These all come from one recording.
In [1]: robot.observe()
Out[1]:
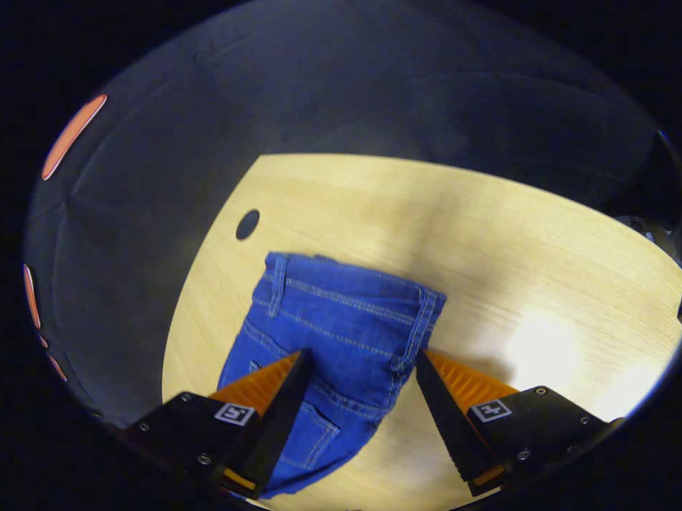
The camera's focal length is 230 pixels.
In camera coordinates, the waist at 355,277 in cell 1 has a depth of 16.5 centimeters.
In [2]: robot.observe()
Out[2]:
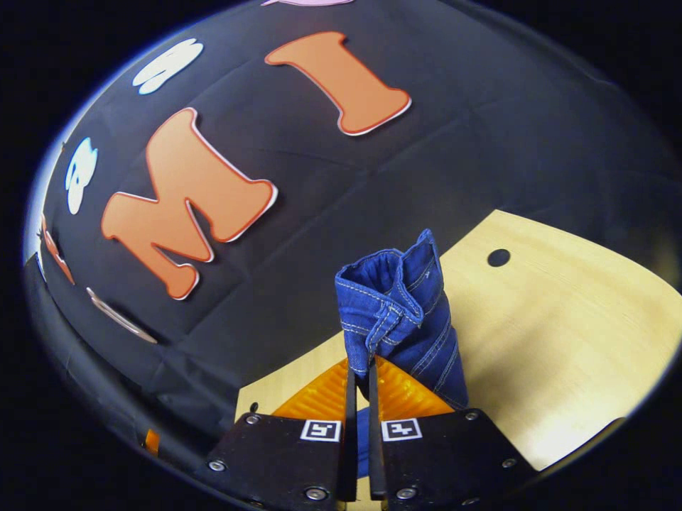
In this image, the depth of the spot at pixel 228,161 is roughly 32.4 centimeters.
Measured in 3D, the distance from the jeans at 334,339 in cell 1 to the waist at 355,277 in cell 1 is 5.4 centimeters.
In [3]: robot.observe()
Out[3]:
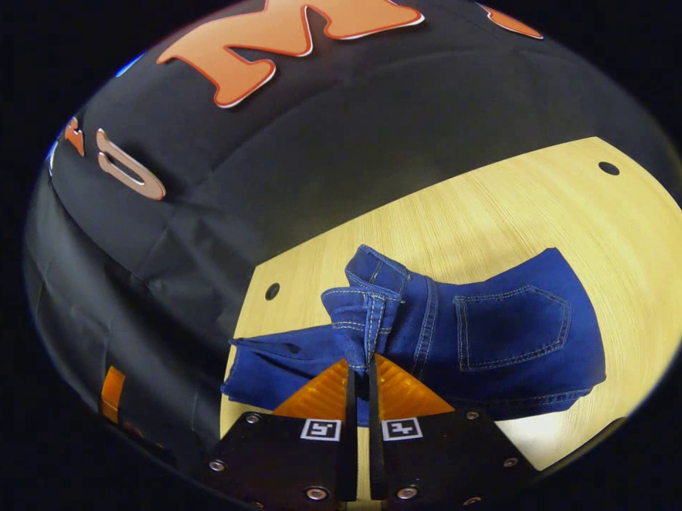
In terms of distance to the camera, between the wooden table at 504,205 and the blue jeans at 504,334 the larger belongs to the wooden table.
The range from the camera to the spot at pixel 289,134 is 32.8 centimeters.
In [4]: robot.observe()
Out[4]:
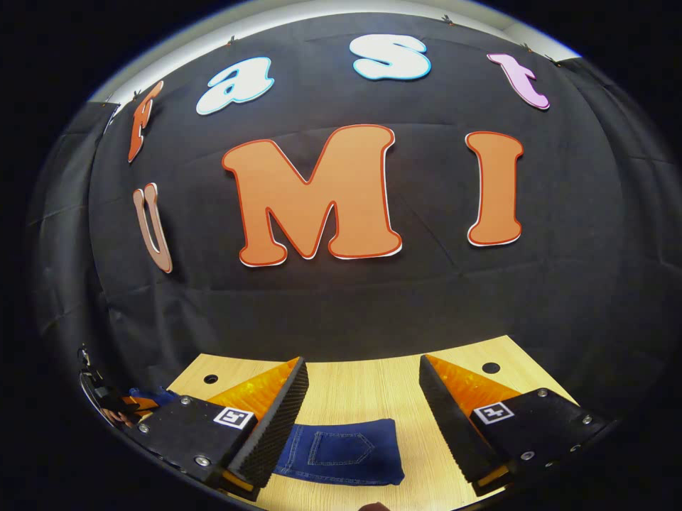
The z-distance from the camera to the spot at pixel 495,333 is 58.0 centimeters.
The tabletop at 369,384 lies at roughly 51.7 centimeters from the camera.
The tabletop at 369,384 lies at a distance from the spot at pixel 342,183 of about 56.4 centimeters.
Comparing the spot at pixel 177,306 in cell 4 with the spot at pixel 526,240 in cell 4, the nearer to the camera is the spot at pixel 526,240 in cell 4.
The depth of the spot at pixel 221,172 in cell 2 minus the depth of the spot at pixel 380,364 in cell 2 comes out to 21.0 centimeters.
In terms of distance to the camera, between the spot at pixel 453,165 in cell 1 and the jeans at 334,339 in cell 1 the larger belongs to the spot at pixel 453,165 in cell 1.
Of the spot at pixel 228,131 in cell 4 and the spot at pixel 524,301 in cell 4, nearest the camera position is the spot at pixel 228,131 in cell 4.
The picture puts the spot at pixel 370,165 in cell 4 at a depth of 40.5 centimeters.
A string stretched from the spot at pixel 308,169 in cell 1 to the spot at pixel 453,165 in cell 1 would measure 48.4 centimeters.
